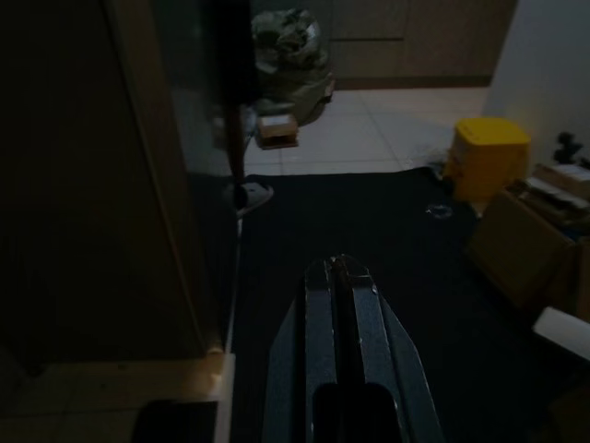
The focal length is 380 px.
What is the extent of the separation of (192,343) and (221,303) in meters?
0.125

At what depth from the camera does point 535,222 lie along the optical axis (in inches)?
40.09

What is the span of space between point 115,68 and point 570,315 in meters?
1.182

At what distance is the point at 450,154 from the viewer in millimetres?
1631

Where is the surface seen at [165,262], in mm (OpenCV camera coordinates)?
(-266, 85, 751)

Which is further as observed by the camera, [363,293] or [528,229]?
[528,229]

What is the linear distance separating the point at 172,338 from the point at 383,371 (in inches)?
37.51

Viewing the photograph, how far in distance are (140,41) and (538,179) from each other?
1.084m

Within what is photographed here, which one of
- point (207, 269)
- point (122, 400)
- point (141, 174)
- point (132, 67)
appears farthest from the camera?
point (122, 400)

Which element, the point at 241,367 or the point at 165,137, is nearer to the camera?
the point at 165,137

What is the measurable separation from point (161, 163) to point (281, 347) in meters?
0.582

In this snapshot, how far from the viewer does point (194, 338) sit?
3.063 ft

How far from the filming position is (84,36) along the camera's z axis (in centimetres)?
45.8

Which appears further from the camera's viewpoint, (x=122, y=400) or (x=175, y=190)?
(x=122, y=400)

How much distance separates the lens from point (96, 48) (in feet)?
1.541

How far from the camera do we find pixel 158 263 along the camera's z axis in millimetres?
751

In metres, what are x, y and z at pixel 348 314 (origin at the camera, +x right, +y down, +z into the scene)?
(0.011, 0.020, 0.080)

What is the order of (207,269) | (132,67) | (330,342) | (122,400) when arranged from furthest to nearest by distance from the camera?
(122,400) > (207,269) > (132,67) > (330,342)

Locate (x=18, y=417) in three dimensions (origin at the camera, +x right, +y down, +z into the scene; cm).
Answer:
(-66.6, 47.1, 89.8)

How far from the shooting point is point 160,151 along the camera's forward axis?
589 mm

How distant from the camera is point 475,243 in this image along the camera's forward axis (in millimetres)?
1225

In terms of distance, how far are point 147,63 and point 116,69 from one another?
4.0 cm

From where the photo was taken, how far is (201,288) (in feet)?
2.680
